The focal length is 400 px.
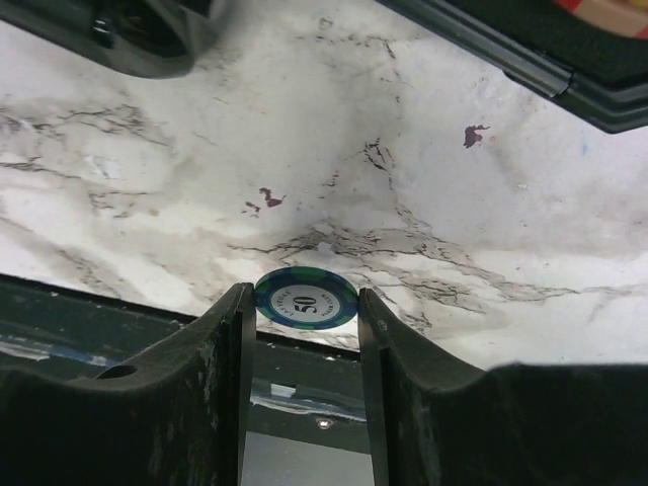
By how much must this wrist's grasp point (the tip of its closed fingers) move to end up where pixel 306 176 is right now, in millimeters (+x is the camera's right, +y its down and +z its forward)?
(-2, -46, 3)

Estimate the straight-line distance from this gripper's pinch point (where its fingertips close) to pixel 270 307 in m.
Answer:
0.016

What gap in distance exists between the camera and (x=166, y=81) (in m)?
0.132

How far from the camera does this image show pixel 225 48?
0.404ft

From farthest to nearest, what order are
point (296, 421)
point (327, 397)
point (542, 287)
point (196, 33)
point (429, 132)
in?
point (296, 421)
point (327, 397)
point (542, 287)
point (429, 132)
point (196, 33)

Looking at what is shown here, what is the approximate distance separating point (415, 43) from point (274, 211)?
0.082m

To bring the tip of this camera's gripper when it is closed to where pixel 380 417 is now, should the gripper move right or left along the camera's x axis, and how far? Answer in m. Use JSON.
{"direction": "right", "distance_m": 0.017}

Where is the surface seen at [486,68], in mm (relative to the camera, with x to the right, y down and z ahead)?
(48, -54, 120)

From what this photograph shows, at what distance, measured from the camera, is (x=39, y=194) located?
0.172 m

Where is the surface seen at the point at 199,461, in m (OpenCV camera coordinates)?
(-0.023, 0.039, 0.071)

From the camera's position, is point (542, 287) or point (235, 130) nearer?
point (235, 130)

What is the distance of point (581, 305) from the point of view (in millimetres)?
185

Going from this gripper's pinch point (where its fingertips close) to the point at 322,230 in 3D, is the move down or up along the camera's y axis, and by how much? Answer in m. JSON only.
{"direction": "up", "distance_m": 0.026}

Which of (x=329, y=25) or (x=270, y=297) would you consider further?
(x=270, y=297)

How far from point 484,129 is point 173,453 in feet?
0.417

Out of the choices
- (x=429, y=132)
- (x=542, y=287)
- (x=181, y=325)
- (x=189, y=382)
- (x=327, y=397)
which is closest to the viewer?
(x=189, y=382)

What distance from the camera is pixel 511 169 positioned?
0.142m

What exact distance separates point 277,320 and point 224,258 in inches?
1.92

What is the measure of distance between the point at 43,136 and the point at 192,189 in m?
0.059

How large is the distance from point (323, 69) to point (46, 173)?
125 mm

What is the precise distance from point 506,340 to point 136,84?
205mm

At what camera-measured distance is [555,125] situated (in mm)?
129

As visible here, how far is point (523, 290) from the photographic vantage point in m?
0.182

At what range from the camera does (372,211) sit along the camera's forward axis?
0.526 ft

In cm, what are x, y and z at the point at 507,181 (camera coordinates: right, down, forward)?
(6.6, -2.4, 14.5)

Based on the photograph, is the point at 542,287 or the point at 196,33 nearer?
the point at 196,33

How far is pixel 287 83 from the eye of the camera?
0.423ft
